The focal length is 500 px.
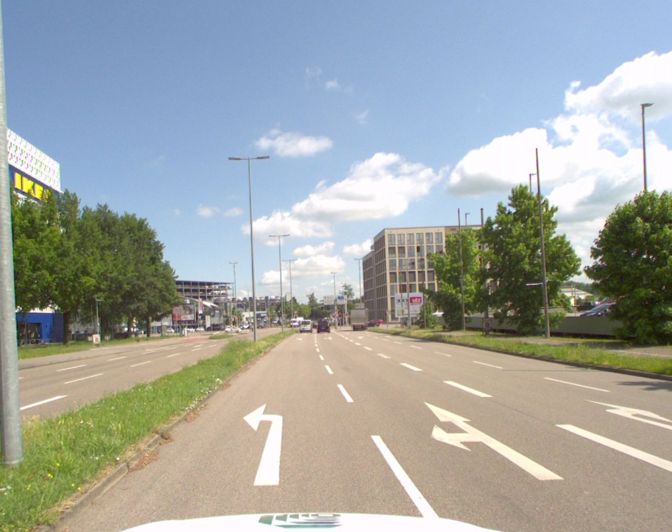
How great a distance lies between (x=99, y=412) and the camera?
23.7 ft

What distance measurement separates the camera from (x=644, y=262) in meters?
22.8

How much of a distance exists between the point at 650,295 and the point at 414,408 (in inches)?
683

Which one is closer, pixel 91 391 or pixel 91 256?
pixel 91 391

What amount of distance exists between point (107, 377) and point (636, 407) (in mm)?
14786

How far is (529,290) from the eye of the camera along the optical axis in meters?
35.9

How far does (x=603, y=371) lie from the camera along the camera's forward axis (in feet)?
53.6

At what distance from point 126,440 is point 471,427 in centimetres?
484

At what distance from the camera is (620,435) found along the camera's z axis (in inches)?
273

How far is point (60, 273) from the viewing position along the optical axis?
135 ft

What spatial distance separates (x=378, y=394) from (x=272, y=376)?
16.5ft

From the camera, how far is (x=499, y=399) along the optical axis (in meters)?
10.2

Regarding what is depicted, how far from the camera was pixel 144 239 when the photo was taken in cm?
7379

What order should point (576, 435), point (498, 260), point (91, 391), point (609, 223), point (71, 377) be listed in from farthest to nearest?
1. point (498, 260)
2. point (609, 223)
3. point (71, 377)
4. point (91, 391)
5. point (576, 435)

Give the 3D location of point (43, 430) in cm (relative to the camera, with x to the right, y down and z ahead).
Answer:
(-354, 195, 562)

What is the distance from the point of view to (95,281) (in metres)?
50.9

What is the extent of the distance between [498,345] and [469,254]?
87.6 feet

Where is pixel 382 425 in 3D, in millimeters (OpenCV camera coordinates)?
(678, 2382, 7466)

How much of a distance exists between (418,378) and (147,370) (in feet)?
35.8

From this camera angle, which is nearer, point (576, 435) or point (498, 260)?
point (576, 435)

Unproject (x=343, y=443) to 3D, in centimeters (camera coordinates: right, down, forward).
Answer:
(7, 224, 627)

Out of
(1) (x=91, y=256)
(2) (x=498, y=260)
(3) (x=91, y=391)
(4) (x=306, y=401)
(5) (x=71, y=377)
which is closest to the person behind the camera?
(4) (x=306, y=401)

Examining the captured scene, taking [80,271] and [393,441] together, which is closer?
[393,441]
